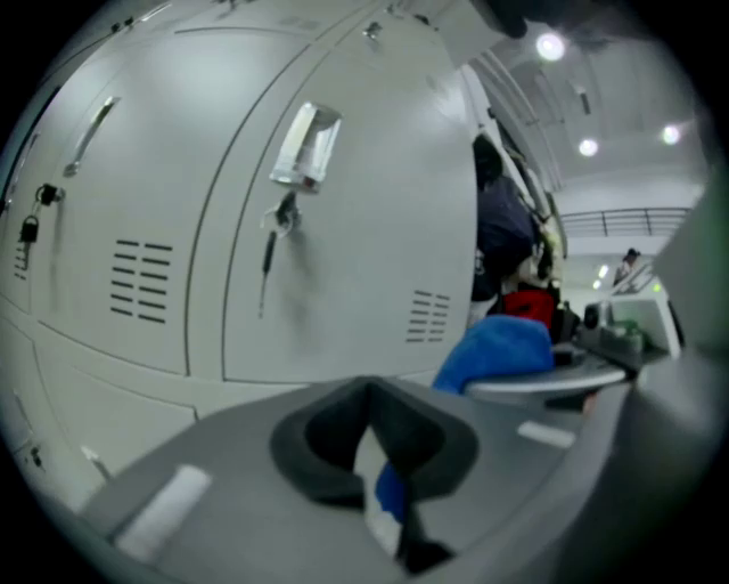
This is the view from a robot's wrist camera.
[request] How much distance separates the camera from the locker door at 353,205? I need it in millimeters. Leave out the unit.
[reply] 150
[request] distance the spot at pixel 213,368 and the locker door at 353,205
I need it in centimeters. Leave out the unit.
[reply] 18.6
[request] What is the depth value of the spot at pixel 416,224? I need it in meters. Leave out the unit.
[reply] 0.184
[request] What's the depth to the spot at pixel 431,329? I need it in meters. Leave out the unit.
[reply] 0.203
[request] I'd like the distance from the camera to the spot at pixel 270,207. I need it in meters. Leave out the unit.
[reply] 0.119
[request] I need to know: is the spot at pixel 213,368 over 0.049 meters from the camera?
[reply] yep
